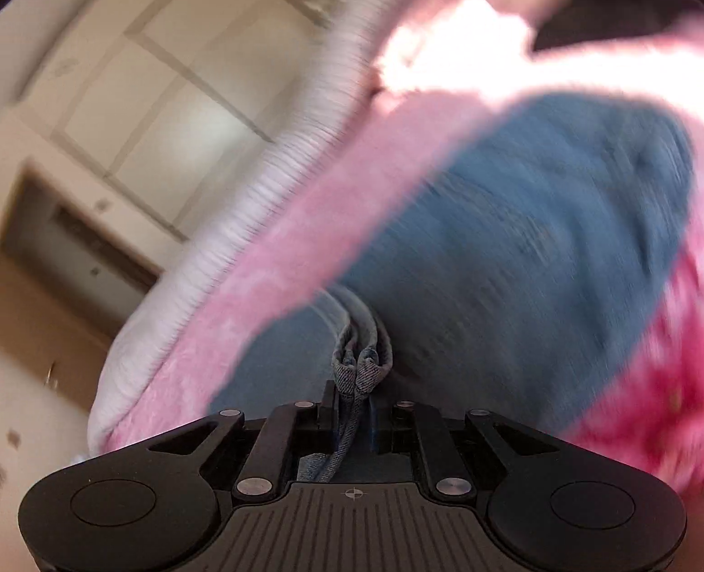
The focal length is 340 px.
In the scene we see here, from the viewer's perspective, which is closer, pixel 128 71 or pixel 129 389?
pixel 129 389

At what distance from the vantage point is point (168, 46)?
1.487 m

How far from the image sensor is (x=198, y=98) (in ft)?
5.416

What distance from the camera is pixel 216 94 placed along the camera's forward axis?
1.666 meters

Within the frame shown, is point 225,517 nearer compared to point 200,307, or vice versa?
point 225,517

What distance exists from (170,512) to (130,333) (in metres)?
1.149

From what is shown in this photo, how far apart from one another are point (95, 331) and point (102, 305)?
31.54 inches

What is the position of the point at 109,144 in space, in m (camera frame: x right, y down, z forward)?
(-1.531, -0.927, 1.621)

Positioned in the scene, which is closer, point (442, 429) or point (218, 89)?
point (442, 429)

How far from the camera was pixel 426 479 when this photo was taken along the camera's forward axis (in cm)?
5.9

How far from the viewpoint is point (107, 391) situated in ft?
2.766

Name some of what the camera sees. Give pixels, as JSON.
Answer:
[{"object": "jeans", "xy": [514, 247]}]

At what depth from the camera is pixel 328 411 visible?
0.098m

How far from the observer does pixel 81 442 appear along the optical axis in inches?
48.83

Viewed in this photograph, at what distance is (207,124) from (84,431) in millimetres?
1870

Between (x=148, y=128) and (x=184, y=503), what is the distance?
224.2cm

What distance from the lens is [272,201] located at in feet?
2.557

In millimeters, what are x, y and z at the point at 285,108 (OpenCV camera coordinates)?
(-390, -1051, 1788)
